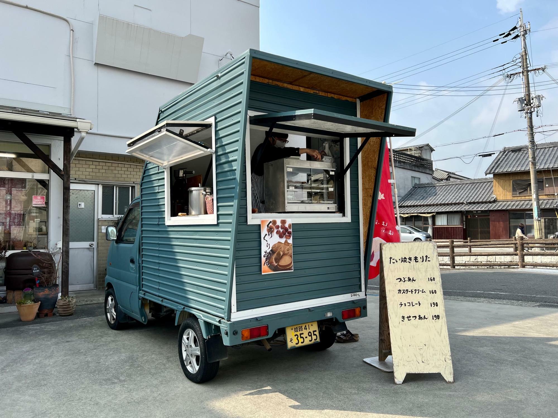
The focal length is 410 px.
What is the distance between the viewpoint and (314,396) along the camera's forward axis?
11.7 ft

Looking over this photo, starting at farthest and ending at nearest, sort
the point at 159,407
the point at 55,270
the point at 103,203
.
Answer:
the point at 103,203 > the point at 55,270 > the point at 159,407

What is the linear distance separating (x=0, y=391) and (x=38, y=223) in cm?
480

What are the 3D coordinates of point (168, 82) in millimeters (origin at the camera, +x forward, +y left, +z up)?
(9805, 2653, 3064)

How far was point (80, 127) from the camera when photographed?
6.74 meters

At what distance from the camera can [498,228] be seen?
1035 inches

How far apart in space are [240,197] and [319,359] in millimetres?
2248

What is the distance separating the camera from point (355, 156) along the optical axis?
427cm

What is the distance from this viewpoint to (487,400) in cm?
341

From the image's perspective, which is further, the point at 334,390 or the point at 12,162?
the point at 12,162

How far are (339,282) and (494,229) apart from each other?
26.0 m

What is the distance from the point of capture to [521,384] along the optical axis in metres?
3.72

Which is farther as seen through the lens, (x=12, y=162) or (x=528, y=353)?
(x=12, y=162)

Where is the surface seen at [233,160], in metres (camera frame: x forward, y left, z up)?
(3.57, 0.40, 0.43)

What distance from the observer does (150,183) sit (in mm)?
5133

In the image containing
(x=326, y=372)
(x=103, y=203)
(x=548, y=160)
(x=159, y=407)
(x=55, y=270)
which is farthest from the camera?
(x=548, y=160)

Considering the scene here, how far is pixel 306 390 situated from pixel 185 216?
2100mm

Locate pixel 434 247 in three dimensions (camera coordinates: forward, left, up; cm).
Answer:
(414, -158, -39)

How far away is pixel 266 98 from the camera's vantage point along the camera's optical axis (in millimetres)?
4012

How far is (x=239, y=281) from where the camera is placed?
3602mm

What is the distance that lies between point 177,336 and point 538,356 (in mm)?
4295

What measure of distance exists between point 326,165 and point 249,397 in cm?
239

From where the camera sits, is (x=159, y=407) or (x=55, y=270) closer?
(x=159, y=407)
